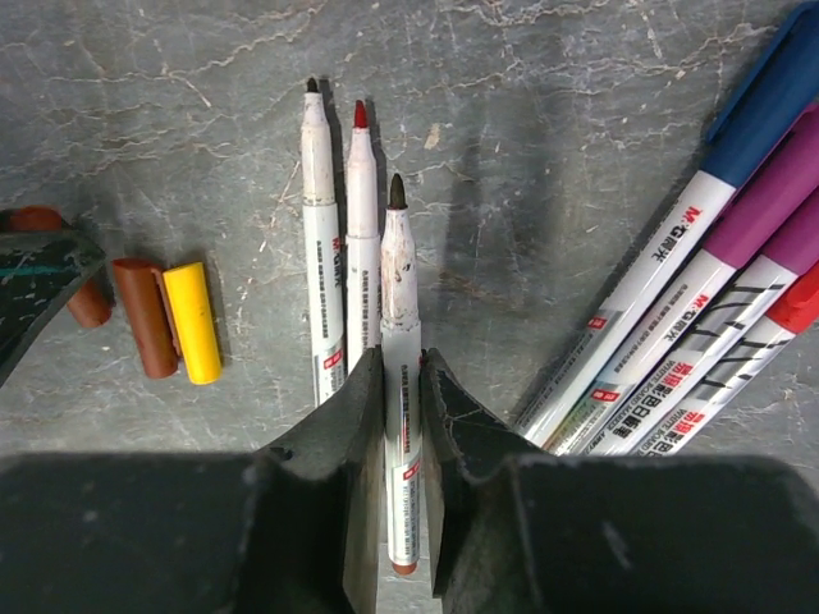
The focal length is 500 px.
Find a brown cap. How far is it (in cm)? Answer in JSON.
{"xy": [137, 278], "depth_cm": 15.7}
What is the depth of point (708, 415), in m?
0.141
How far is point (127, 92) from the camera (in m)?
0.145
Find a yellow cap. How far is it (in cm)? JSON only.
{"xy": [186, 287], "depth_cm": 15.5}
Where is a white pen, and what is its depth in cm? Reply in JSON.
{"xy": [323, 242], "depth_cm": 14.2}
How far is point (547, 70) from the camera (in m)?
0.124
